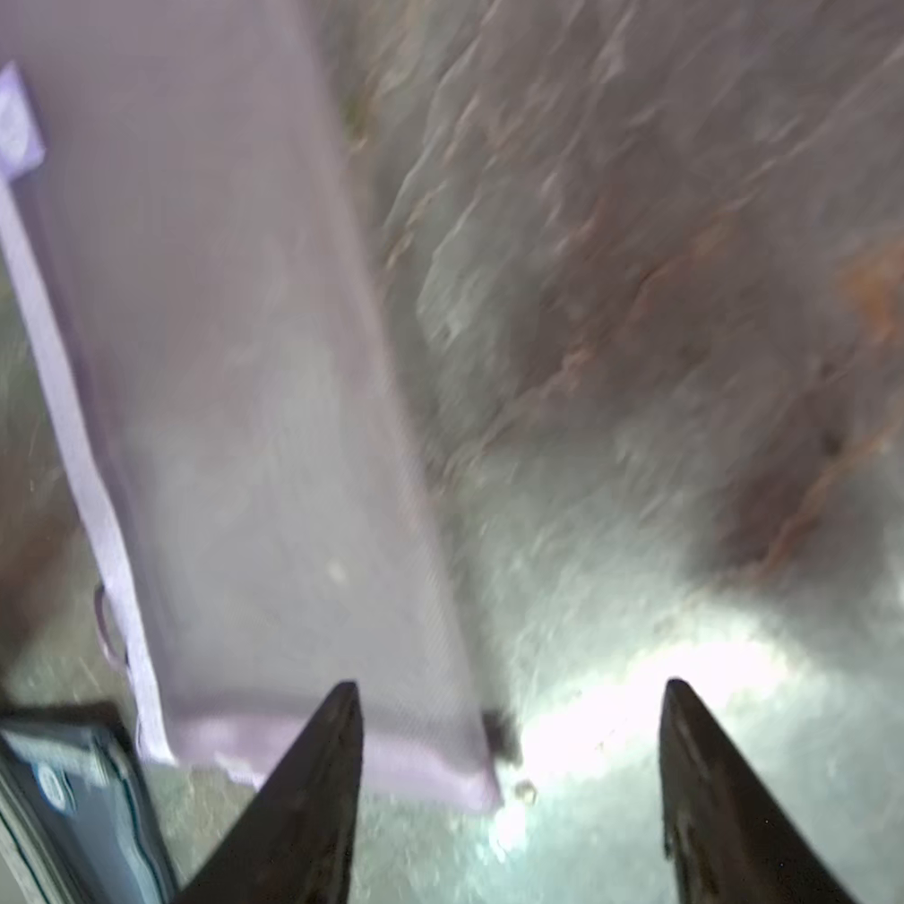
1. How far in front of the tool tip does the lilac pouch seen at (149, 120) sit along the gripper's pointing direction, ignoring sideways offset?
That'd be 3.7 in.
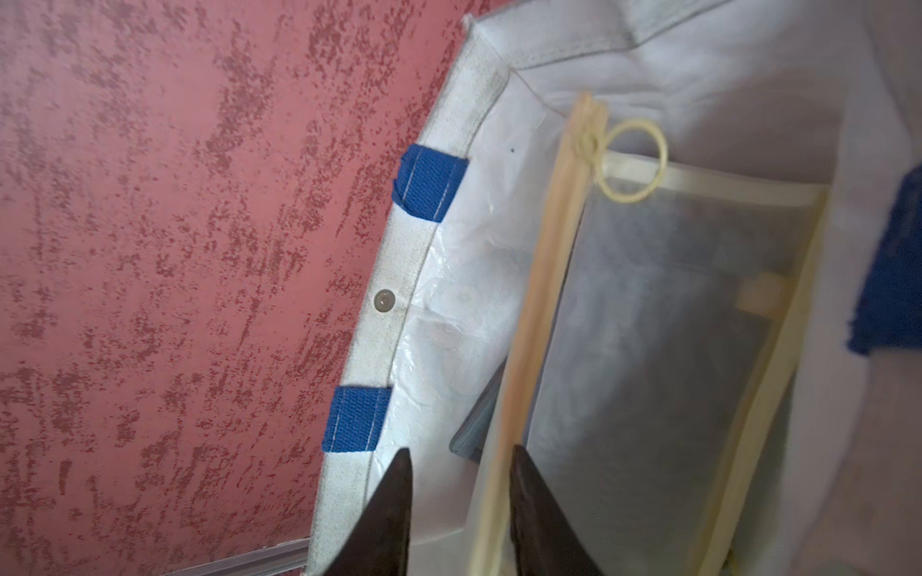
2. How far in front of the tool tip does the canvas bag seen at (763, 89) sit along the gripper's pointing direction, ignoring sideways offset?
That'd be 3.1 in.
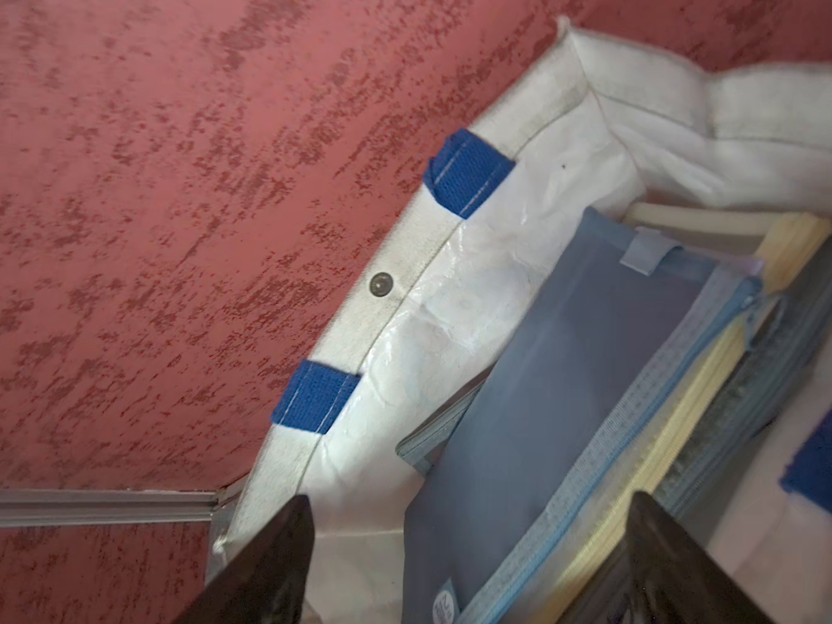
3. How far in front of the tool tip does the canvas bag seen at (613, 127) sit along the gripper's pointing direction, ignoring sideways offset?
That'd be 6.4 in.
